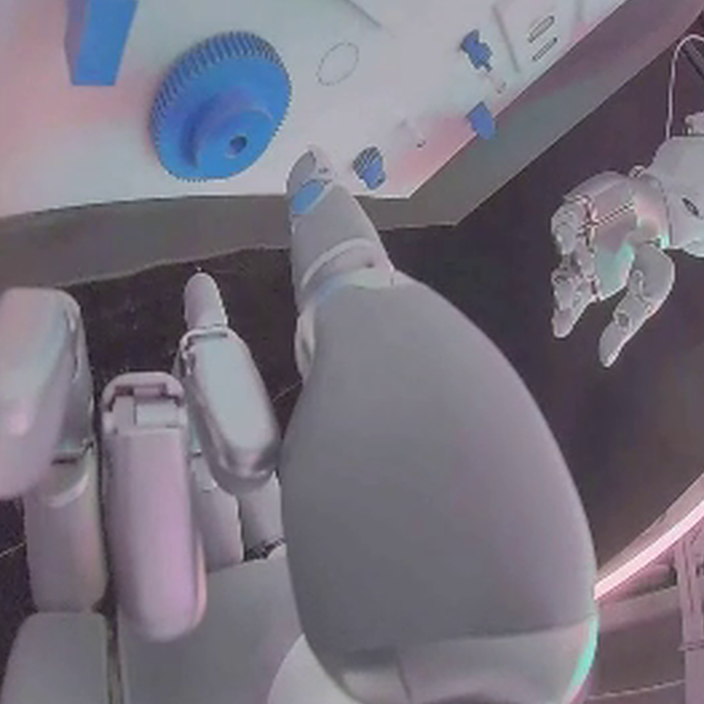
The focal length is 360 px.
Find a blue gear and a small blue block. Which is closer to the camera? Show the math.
Blue gear: at (223, 100), depth ≈ 11.8 cm
Small blue block: at (100, 14), depth ≈ 6.0 cm
Compare the depths: 6.0 < 11.8
Closer: small blue block
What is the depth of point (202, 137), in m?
0.122
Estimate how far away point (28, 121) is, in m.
0.091
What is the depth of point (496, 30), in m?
0.183
